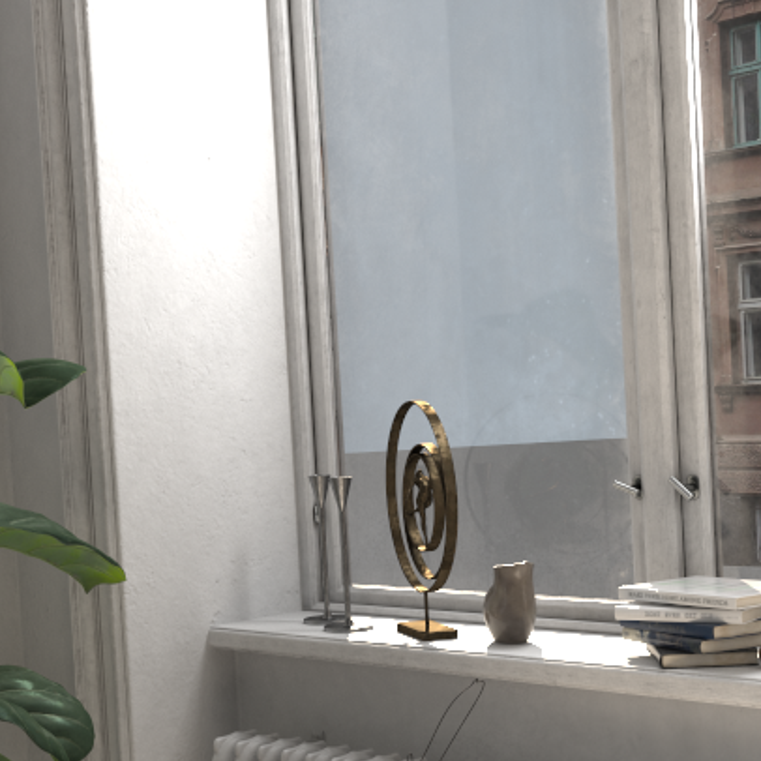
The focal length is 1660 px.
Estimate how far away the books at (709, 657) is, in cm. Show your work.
Edge pixels: (651, 655), (758, 656)
Real span ≈ 16.7 cm
Span in the image = √((758 − 651)² + (656 − 655)²) = 107 px
Distance from the camera = focal length × real span / span in the image = 1660 × 16.7 / 107 = 259.1 cm
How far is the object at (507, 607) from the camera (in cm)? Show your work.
Edge pixels: (505, 563), (513, 644)
Real span ≈ 14.0 cm
Span in the image = √((513 − 505)² + (644 − 563)²) = 81 px
Distance from the camera = focal length × real span / span in the image = 1660 × 14.0 / 81 = 286.9 cm
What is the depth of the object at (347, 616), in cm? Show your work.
Edge pixels: (342, 475), (342, 631)
Real span ≈ 29.3 cm
Span in the image = 631 − 475 = 156 px
Distance from the camera = focal length × real span / span in the image = 1660 × 29.3 / 156 = 311.8 cm
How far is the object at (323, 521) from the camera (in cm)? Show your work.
Edge pixels: (330, 474), (329, 630)
Real span ≈ 30.6 cm
Span in the image = √((330 − 329)² + (630 − 474)²) = 156 px
Distance from the camera = focal length × real span / span in the image = 1660 × 30.6 / 156 = 325.6 cm
